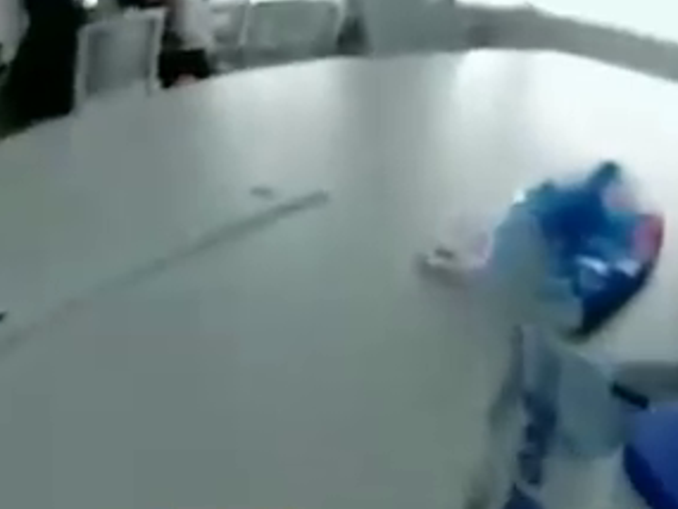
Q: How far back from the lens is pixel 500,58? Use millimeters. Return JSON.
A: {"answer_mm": 1279}
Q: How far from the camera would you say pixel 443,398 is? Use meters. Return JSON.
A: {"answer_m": 0.176}
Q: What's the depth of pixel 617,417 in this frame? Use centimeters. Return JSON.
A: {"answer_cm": 14.8}
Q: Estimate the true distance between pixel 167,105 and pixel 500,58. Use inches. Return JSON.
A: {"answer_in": 37.7}
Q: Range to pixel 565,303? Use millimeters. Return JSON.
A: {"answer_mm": 205}
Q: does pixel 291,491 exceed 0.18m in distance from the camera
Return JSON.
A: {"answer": false}
